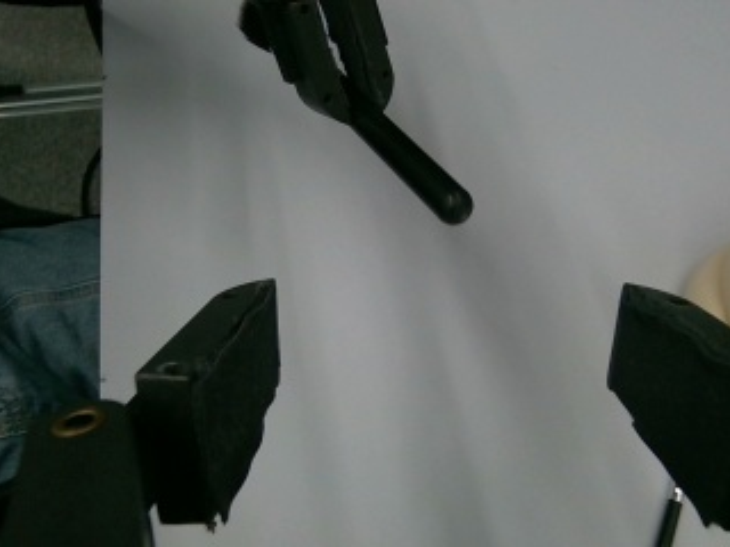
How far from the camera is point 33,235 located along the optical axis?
388mm

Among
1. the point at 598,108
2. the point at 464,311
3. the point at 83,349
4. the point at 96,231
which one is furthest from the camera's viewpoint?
the point at 96,231

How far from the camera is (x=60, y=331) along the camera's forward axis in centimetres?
35.6

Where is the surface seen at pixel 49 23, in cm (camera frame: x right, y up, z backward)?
(-76.2, 60.5, -124.1)

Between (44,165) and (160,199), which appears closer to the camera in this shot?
(160,199)

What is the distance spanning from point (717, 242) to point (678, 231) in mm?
22

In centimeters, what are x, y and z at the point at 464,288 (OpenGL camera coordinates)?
(5.3, -0.8, -26.0)

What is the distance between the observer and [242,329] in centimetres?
8.4

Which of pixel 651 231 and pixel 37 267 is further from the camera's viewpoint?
pixel 37 267

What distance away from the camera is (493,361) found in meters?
0.242

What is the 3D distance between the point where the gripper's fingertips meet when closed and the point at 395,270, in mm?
154

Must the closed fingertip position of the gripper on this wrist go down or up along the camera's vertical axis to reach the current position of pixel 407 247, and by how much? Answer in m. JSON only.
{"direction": "up", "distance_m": 0.023}

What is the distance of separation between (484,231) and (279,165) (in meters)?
0.126

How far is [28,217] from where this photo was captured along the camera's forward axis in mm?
427

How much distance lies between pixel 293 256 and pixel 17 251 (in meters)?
0.241

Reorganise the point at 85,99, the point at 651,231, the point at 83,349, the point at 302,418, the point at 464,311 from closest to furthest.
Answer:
the point at 302,418 < the point at 464,311 < the point at 651,231 < the point at 83,349 < the point at 85,99

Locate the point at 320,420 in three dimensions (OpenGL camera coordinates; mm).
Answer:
(-20, -68, -231)

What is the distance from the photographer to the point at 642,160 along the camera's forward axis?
29.9 cm

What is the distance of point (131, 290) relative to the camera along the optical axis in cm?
26.1

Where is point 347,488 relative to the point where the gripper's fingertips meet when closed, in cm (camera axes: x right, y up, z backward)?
(-2.3, -8.6, -10.6)

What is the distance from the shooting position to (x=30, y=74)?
3.837 ft

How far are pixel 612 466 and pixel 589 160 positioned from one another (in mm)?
179

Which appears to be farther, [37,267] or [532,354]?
[37,267]

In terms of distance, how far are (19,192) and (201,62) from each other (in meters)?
0.909

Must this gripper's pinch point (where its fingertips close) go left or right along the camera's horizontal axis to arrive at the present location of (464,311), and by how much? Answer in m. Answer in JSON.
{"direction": "right", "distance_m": 0.036}

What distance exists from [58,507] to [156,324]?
0.212 meters

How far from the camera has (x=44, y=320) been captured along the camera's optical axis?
0.356 metres
